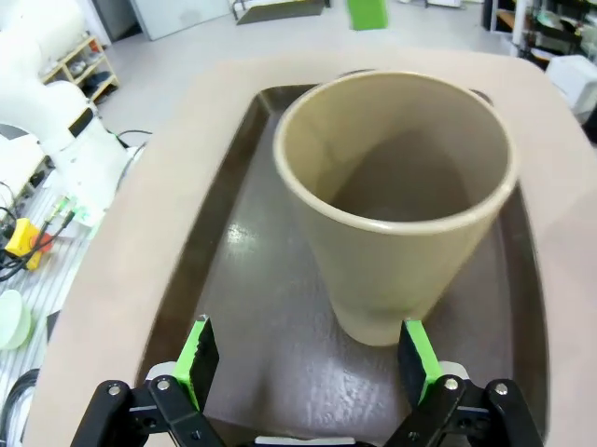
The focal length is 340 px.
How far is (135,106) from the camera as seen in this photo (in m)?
2.396

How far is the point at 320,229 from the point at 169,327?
190 mm

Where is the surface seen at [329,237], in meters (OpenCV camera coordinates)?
(0.010, 0.002, 0.107)

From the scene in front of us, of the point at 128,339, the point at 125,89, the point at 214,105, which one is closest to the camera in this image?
the point at 128,339

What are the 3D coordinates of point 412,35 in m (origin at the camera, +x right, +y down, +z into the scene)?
(0.929, -1.595, 2.312)

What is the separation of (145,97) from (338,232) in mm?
2924

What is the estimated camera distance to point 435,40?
7.291ft

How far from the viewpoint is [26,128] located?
39.0 cm

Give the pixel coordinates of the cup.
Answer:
[397, 204]

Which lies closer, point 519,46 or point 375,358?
point 375,358

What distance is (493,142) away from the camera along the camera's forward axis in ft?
0.366

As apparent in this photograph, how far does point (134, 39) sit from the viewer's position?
3740 mm

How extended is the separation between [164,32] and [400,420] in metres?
4.497

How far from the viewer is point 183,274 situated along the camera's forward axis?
266 mm

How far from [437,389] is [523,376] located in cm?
15.6

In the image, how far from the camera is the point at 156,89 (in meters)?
2.494

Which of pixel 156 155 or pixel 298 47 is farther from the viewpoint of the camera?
pixel 298 47

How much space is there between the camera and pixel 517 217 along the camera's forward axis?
0.242 meters
